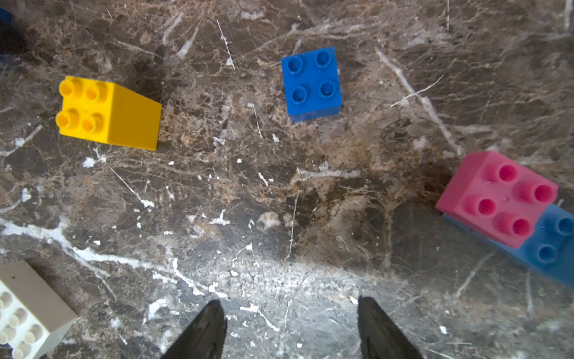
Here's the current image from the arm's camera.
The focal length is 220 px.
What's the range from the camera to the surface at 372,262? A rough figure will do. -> 6 inches from the camera.
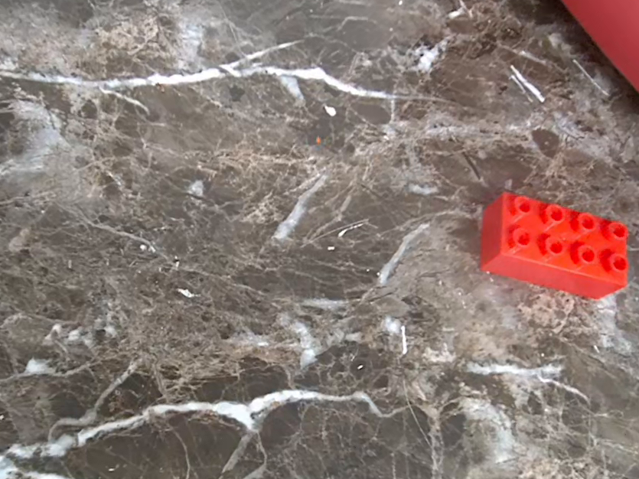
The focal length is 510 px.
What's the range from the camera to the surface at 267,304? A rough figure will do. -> 9 inches from the camera.
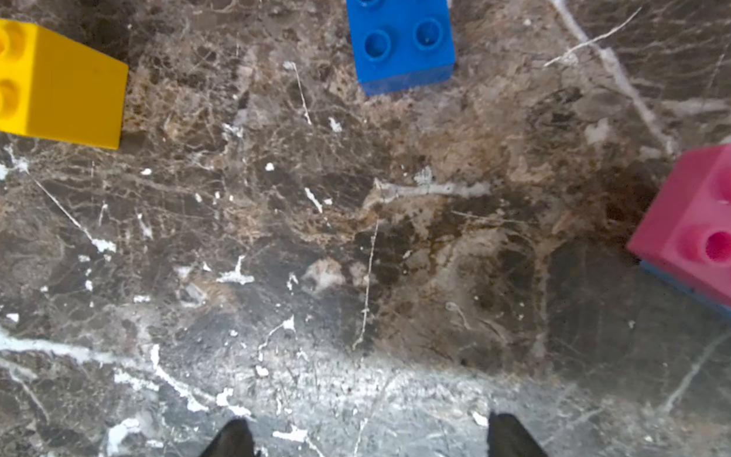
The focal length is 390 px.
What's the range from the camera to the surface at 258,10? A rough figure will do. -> 6 inches from the camera.
